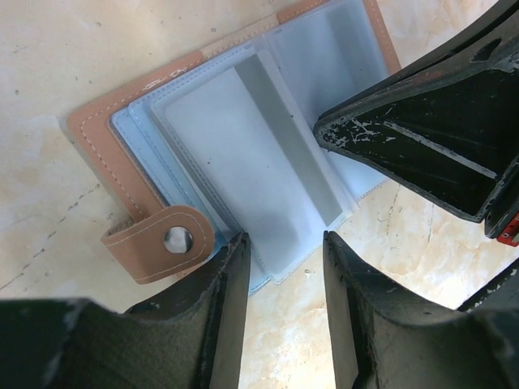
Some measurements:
<question>Tell me whether the tan cover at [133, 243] sits left of the fingers. Write 1 for yes and 0 for no.</question>
<answer>1</answer>
